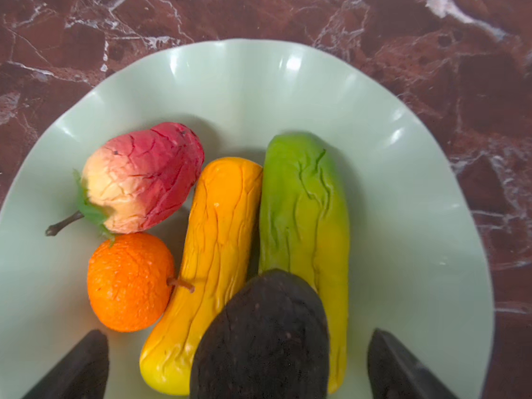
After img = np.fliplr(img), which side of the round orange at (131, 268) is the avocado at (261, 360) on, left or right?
Left.
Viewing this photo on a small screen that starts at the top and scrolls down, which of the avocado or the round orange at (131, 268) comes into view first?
The round orange.
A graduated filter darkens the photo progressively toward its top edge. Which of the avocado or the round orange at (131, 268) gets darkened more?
The round orange.
